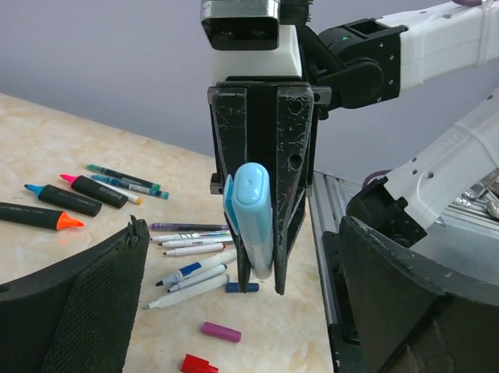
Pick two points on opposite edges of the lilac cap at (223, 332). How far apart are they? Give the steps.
True span ~ 4.2 cm
Edge pixels: (201, 326), (240, 337)
Span in the image = sqrt((240 - 201)**2 + (337 - 326)**2) = 41 px
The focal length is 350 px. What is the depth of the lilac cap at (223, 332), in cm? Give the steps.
Distance = focal length * true span / span in the image = 350 * 4.2 / 41 = 35.9 cm
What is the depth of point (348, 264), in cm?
13.3
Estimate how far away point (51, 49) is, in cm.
65.6
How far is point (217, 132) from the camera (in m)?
0.22
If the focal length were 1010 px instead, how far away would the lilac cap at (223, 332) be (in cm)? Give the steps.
Distance = focal length * true span / span in the image = 1010 * 4.2 / 41 = 103.5 cm
